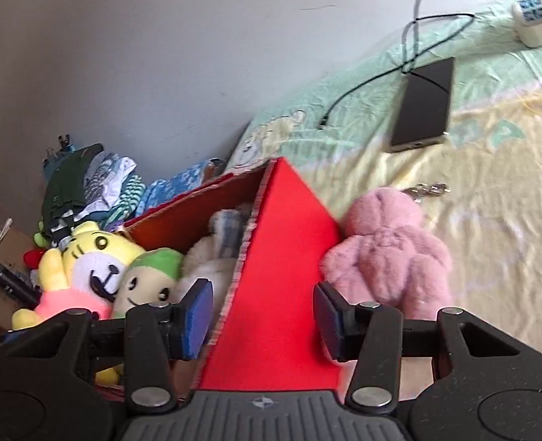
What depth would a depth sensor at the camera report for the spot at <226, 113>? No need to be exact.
32 inches.

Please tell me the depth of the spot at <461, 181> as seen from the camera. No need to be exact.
13 inches.

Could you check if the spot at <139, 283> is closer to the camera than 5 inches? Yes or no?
No.

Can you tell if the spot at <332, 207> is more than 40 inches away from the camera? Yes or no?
No.

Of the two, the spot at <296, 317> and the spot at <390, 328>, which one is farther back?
The spot at <296, 317>.

